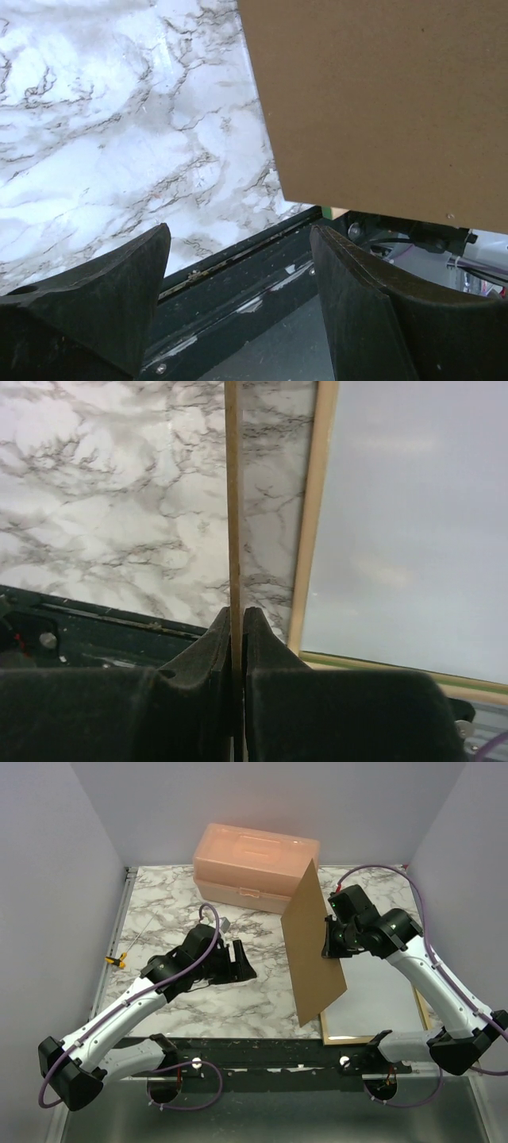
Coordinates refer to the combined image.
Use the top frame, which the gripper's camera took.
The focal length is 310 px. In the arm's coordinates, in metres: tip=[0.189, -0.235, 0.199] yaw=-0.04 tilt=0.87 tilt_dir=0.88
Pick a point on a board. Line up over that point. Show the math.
Board: pixel (381, 103)
Spot straight below the gripper: (136, 180)
Error right in the image ≈ 0.158 m
Error up in the image ≈ 0.067 m
Image right, in the arm's axes = (cos(yaw), sin(yaw)) = (cos(-0.04), sin(-0.04)) = (0.999, -0.040)
Image up, in the arm's axes = (-sin(yaw), cos(yaw)) = (0.040, 0.999)
Move = error right × image right + error up × image up = 0.158 × (0.999, -0.040) + 0.067 × (0.040, 0.999) = (0.161, 0.061) m
New position = tip + move = (0.189, -0.235) + (0.161, 0.061) = (0.350, -0.174) m
Distance to move = √(0.161² + 0.061²) = 0.172 m
Lined up before moving (within 0.02 m)? 0.172 ≥ 0.02, so no
